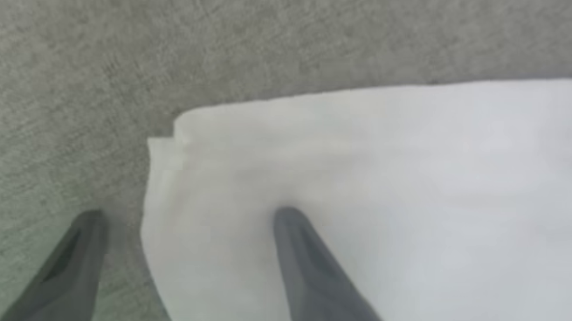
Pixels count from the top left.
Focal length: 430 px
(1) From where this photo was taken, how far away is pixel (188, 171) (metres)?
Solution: 0.094
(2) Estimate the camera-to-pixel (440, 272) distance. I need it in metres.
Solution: 0.109
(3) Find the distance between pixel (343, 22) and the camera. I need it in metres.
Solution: 0.103
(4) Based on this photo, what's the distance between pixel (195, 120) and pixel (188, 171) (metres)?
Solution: 0.011
